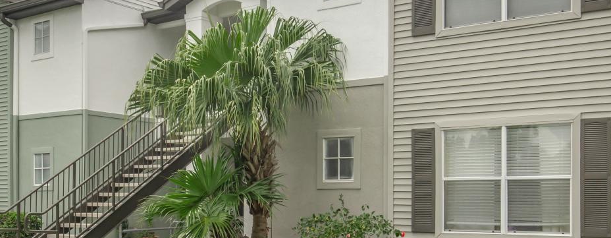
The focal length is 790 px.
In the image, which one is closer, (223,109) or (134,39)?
(223,109)

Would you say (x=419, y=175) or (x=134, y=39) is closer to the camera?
(x=419, y=175)

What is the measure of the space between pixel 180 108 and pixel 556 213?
5.30 m

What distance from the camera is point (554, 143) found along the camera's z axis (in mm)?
10161

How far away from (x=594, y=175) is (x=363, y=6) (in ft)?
14.2

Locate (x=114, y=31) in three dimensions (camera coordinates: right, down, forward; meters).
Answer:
(-4.27, -1.94, 17.82)

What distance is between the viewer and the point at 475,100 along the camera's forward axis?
10.8m

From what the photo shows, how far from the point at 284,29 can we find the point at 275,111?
1504 mm

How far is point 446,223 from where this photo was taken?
11024 millimetres

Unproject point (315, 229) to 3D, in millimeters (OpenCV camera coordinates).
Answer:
(149, 1602, 11513)

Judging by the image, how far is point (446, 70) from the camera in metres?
11.1

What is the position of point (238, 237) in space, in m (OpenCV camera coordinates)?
(-1.00, 1.77, 11.85)

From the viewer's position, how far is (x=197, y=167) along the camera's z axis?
38.1 feet

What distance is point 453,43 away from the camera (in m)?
11.0

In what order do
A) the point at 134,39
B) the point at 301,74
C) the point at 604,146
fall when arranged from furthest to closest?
the point at 134,39
the point at 301,74
the point at 604,146

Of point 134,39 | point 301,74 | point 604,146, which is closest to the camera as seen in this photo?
point 604,146

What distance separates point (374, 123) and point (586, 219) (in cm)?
342

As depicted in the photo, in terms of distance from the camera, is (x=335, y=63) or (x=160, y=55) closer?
(x=335, y=63)

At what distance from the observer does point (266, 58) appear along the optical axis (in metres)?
11.4

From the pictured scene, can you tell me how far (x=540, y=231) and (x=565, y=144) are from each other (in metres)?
1.17

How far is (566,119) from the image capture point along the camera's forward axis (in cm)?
1001

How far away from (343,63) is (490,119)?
2.67 meters

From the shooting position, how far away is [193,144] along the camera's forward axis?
41.7 ft
